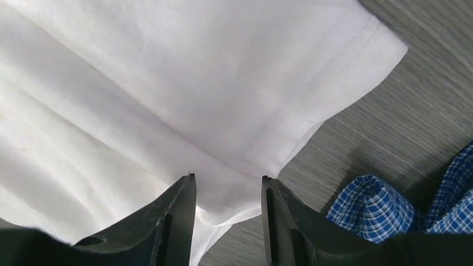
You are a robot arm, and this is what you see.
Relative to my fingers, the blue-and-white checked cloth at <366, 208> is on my right.
